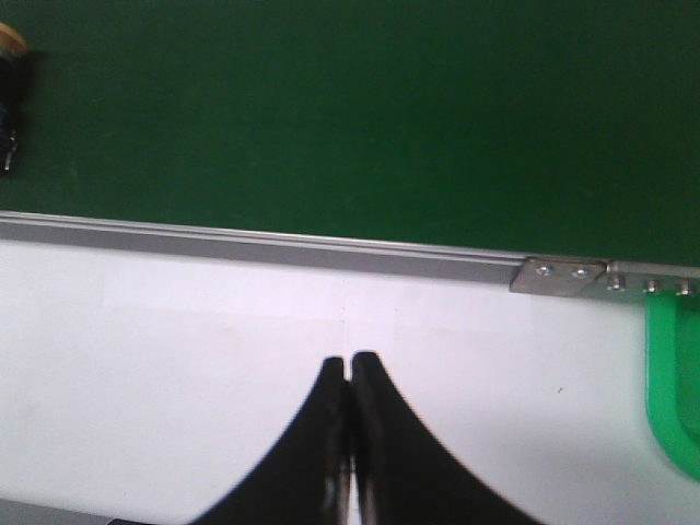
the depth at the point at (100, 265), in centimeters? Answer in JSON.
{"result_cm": 35}
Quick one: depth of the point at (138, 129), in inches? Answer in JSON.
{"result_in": 11}
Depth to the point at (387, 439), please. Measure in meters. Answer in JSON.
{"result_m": 0.08}
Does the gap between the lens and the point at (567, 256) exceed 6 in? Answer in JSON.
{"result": true}
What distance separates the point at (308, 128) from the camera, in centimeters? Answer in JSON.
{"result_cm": 28}
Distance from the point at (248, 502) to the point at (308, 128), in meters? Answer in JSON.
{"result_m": 0.23}
